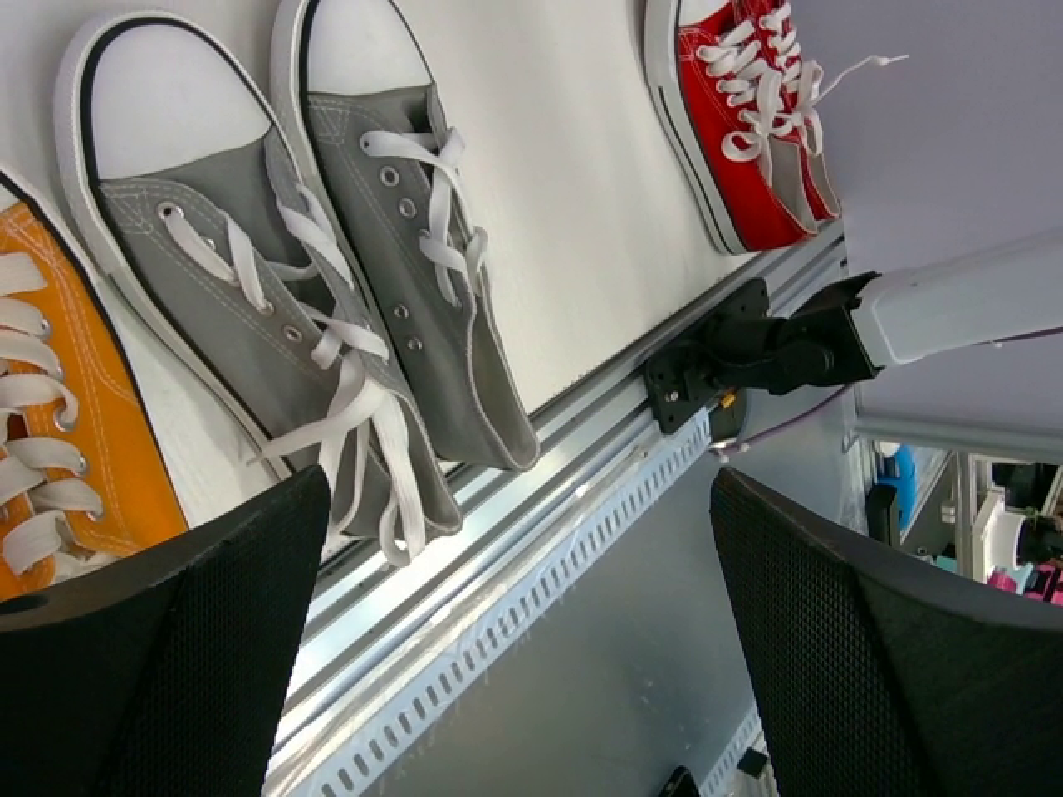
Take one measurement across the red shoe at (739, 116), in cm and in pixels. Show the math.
True span ≈ 9.0 cm
Edges: (670, 136), (784, 104)
Apparent span = √((784 − 670)² + (136 − 104)²) = 118 px
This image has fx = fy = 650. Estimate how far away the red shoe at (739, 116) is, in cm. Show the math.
Distance from the camera = focal length × true span / apparent span = 650 × 9.0 / 118 = 49.6 cm
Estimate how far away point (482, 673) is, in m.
0.44
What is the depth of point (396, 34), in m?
0.31
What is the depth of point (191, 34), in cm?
24.7
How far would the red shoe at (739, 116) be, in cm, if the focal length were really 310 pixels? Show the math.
Distance from the camera = focal length × true span / apparent span = 310 × 9.0 / 118 = 23.6 cm
